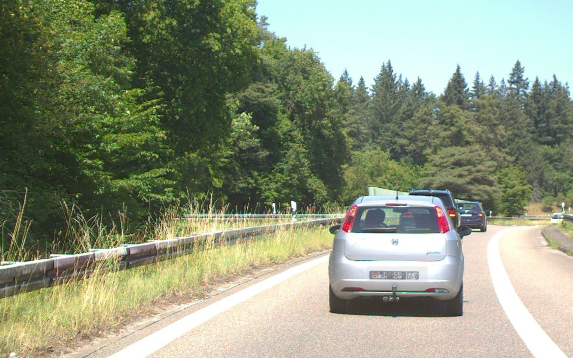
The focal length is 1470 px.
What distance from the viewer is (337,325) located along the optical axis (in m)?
16.7

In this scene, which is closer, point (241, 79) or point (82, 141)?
point (82, 141)

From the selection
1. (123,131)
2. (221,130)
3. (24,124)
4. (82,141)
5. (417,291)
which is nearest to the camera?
(417,291)

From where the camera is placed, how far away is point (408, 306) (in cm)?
1689

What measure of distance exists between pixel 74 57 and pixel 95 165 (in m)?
4.47

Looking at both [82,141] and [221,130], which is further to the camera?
[221,130]

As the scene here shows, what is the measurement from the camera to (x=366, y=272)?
1678cm

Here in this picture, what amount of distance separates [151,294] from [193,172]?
82.6ft

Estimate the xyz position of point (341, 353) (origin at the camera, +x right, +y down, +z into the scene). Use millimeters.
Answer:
(517, 1633, 13800)

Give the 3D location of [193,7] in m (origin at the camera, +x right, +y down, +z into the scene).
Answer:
(-2.55, -4.67, 40.24)

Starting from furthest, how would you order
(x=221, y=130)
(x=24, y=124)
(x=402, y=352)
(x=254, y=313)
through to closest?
(x=221, y=130) → (x=24, y=124) → (x=254, y=313) → (x=402, y=352)

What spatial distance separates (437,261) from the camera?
1677cm

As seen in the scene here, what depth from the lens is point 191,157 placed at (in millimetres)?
43027

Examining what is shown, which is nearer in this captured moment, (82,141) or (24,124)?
(24,124)

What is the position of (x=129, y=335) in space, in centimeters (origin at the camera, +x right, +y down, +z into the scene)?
(-160, 157, 1488)

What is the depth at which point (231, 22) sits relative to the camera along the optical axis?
1663 inches

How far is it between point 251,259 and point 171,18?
1575 cm

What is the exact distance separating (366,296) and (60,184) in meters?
18.6

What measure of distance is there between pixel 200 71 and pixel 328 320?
25749 mm

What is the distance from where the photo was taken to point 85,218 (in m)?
36.3

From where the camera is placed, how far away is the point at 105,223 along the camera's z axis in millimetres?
36850

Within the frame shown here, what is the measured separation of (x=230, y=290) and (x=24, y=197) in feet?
27.8

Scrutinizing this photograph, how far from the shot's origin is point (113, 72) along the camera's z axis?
31.7 meters
